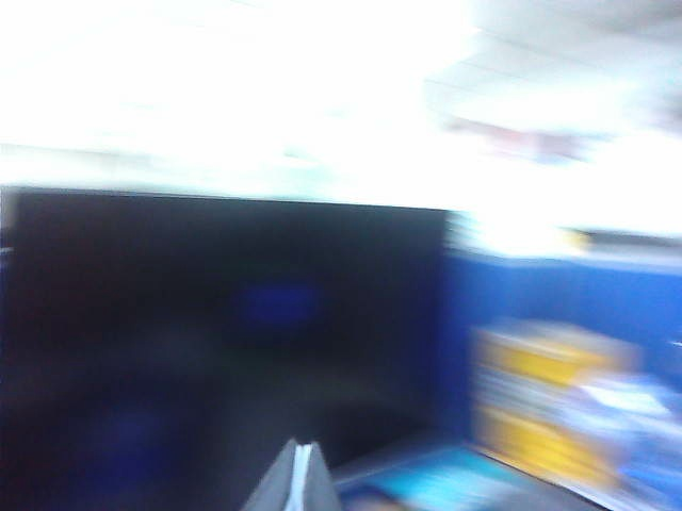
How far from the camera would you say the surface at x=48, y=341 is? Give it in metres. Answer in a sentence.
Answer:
Seen from the camera, the surface at x=48, y=341 lies at a depth of 0.430 metres.
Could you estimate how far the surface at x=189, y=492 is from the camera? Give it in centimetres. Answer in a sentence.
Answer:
The surface at x=189, y=492 is at a depth of 51.5 centimetres.
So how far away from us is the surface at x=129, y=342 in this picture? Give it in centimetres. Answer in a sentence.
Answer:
The surface at x=129, y=342 sits 46.9 centimetres from the camera.
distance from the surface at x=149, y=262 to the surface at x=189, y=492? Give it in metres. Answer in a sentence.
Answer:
The straight-line distance between the surface at x=149, y=262 and the surface at x=189, y=492 is 0.248 metres.
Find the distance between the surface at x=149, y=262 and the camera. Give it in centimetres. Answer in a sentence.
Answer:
From where the picture was taken, the surface at x=149, y=262 is about 47.7 centimetres away.
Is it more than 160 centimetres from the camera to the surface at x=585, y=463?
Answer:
No
